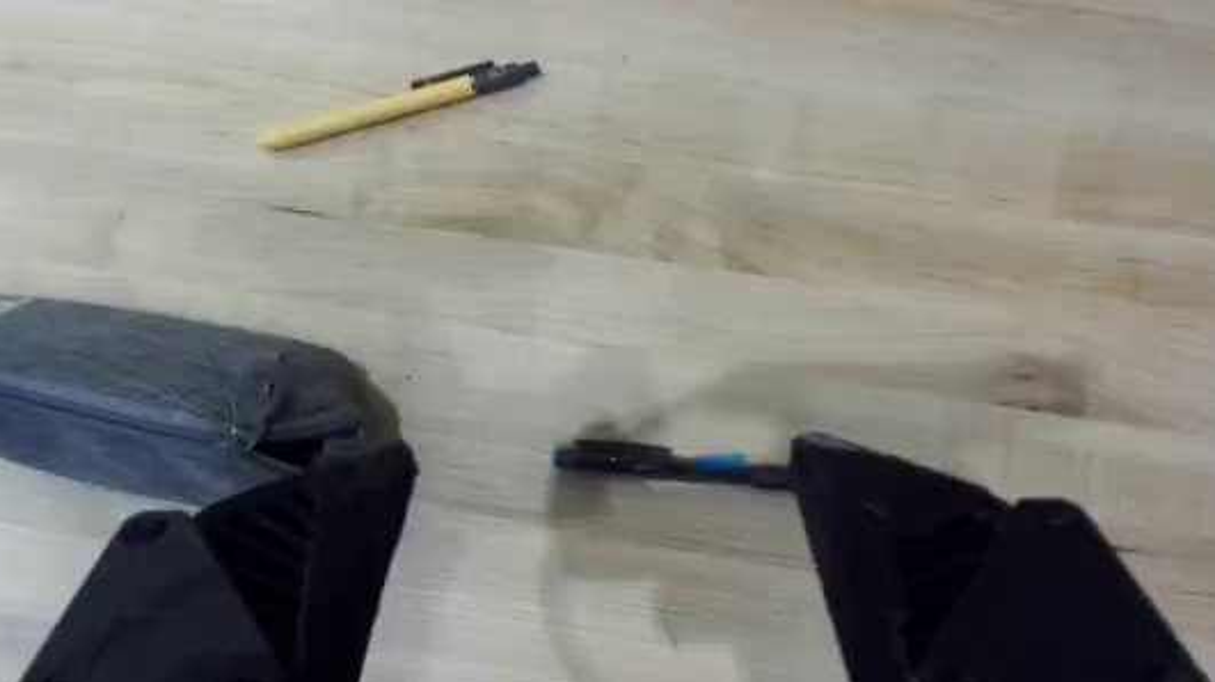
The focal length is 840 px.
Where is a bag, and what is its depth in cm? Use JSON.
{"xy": [106, 392], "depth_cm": 33.3}
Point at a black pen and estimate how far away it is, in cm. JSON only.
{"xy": [669, 461], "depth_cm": 39.5}
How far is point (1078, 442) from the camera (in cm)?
38.3
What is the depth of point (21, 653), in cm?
42.9
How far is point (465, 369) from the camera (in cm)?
41.2
